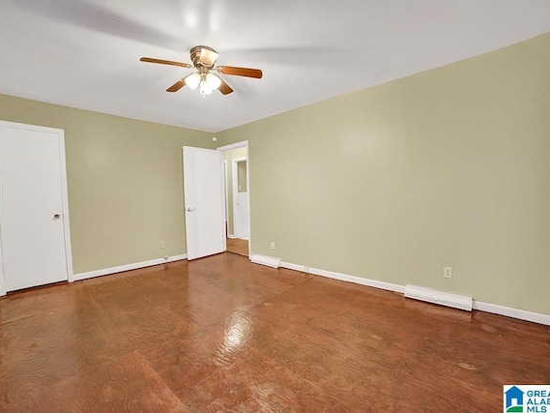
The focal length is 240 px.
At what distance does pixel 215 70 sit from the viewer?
2392 mm

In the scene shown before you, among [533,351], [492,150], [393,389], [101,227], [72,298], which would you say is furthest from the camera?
[101,227]

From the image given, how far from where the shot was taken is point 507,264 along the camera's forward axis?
240 centimetres

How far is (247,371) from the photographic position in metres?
1.69

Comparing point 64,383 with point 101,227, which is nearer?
point 64,383

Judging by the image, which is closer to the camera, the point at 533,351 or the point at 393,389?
the point at 393,389

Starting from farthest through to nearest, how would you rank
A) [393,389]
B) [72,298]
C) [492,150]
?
[72,298] > [492,150] > [393,389]

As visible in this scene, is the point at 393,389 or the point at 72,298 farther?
the point at 72,298

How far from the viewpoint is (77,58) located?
2.23m

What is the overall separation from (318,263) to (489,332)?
1973 mm

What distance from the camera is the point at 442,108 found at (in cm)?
265

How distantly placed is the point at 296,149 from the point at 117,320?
317cm

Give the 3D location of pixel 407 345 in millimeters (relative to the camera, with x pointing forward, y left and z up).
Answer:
(1995, -1058, -1117)

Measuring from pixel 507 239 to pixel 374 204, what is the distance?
126cm

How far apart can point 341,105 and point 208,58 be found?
6.32 feet

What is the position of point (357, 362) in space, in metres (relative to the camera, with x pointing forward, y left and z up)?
(1.81, -0.60, -1.14)

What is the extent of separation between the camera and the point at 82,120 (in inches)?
138

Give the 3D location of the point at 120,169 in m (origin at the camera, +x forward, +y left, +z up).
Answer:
(3.90, 2.54, 0.60)

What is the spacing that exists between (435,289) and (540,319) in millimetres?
789

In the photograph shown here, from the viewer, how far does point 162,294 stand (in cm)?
304

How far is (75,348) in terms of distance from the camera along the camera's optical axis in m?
1.95

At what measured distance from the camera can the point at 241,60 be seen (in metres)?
2.41

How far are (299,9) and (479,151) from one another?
2.16 metres
